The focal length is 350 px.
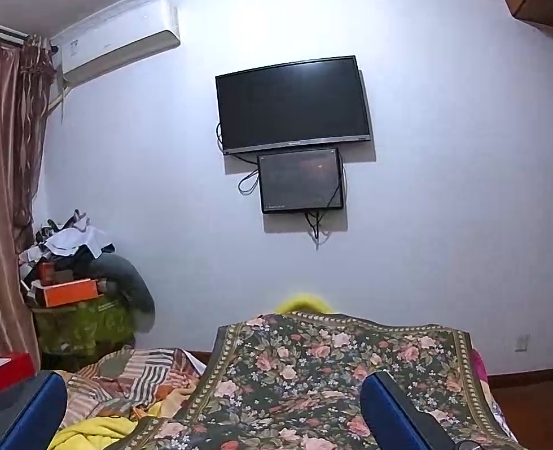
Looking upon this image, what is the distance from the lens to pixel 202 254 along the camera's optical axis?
6.024 feet

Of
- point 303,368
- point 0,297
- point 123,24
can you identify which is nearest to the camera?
point 303,368

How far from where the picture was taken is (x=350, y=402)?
0.64 m

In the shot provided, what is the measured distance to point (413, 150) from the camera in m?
1.59

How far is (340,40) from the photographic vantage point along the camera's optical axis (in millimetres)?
1641

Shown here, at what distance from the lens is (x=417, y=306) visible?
63.59 inches

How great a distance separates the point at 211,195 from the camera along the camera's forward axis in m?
1.82

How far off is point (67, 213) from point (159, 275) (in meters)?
0.81

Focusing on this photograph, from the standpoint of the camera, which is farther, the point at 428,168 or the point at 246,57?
the point at 246,57

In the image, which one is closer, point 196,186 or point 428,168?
point 428,168

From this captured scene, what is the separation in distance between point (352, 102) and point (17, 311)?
2068mm

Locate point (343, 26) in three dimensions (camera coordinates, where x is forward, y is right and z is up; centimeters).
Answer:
(163.1, 39.8, 105.8)

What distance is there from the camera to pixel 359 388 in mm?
750

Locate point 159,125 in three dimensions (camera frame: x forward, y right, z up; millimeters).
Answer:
(1865, -638, 583)

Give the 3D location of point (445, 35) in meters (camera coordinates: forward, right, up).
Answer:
(1.518, 0.946, 1.029)

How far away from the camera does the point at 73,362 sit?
4.996 feet

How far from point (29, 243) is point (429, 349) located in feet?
7.44

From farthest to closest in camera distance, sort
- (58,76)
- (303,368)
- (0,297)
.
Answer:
(58,76), (0,297), (303,368)

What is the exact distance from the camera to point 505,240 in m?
1.50

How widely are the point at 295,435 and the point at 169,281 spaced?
154.6 centimetres

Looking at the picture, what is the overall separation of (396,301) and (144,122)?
1.68m

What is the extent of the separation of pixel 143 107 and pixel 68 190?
0.76 meters

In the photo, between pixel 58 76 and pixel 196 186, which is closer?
pixel 196 186
